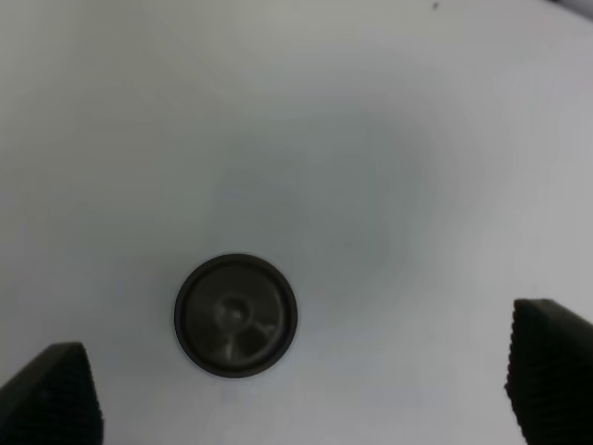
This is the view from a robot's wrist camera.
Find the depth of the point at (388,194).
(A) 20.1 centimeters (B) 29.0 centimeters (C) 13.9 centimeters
(A)
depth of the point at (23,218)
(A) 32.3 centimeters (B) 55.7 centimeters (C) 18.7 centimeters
(C)
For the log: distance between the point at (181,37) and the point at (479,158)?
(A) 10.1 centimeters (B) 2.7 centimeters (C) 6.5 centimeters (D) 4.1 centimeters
(A)
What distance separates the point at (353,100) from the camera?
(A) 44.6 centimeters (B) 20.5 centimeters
(B)
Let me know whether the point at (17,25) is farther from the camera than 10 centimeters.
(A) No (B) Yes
(B)
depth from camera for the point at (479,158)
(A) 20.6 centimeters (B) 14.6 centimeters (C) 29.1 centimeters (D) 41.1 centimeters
(A)
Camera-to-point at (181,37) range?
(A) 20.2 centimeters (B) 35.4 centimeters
(A)
